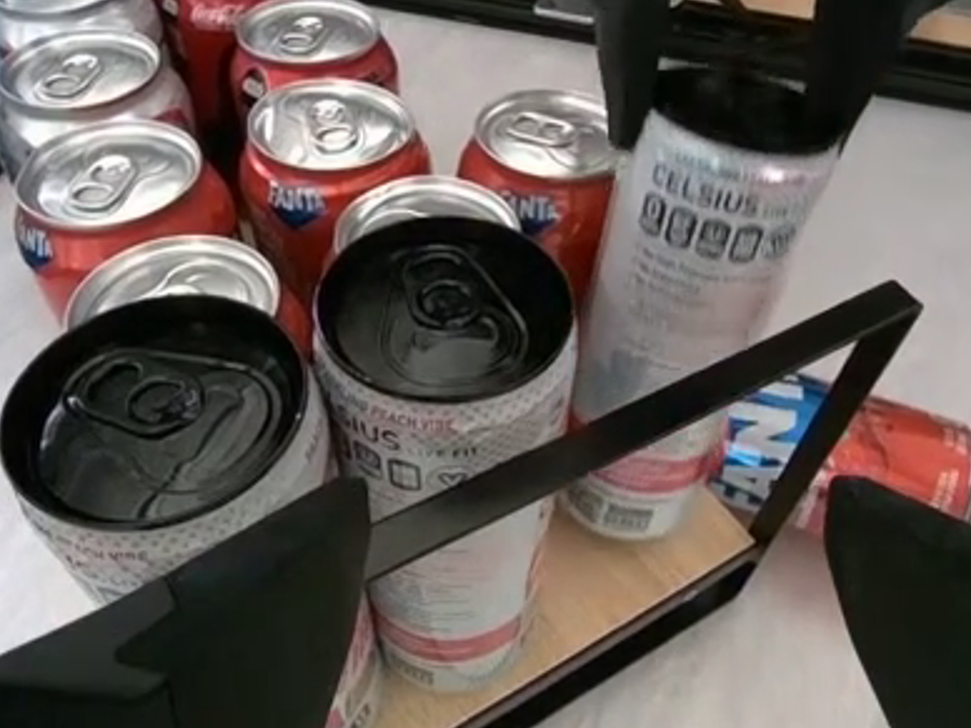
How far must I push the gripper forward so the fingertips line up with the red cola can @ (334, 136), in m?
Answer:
Roughly 0.173 meters.
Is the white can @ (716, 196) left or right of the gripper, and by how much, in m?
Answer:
0.037 meters right.
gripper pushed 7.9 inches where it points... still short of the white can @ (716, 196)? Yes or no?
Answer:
No.
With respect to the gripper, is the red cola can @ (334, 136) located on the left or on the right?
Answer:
Left.
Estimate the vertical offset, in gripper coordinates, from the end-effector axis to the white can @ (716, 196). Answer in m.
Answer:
0.028 meters up.
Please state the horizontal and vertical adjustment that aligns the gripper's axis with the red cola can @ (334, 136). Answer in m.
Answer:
0.069 meters left, 0.037 meters up.
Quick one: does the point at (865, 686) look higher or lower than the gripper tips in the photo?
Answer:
Lower.
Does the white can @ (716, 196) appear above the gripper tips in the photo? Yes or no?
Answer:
Yes.
